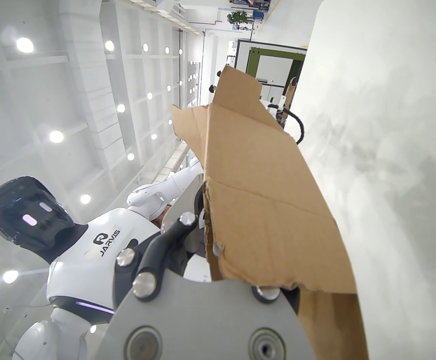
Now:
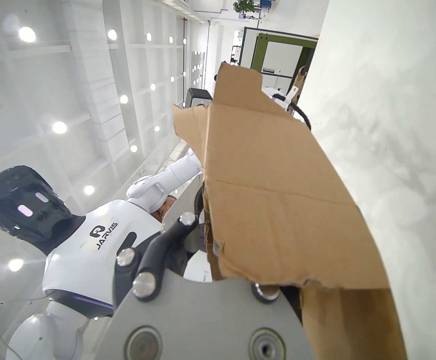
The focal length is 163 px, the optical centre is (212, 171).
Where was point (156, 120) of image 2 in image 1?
[153, 129]
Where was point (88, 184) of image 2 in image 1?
[84, 193]
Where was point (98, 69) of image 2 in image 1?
[96, 79]
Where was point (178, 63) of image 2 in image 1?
[174, 73]
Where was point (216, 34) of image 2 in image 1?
[211, 45]
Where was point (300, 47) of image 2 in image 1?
[291, 59]
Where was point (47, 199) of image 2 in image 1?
[50, 209]
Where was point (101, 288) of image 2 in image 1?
[105, 294]
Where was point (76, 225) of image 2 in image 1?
[79, 233]
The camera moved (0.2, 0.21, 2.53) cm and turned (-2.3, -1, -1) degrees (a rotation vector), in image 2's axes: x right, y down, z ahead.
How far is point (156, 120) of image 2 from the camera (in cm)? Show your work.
Same point in image 1: (153, 129)
Lens distortion: small
Corrected for the turn = (153, 129) rotated by (2.3, 1, 1) degrees = (156, 121)
Parallax in y = 121 - 120 = 1 px, too small to triangulate
Estimated depth ~ 637.5 cm
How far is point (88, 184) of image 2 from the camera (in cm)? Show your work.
Same point in image 1: (84, 193)
Lens distortion: small
Corrected for the turn = (84, 193) rotated by (2.3, 1, 1) degrees = (89, 184)
Parallax in x = 89 - 88 = 1 px, too small to triangulate
Estimated depth ~ 424.8 cm
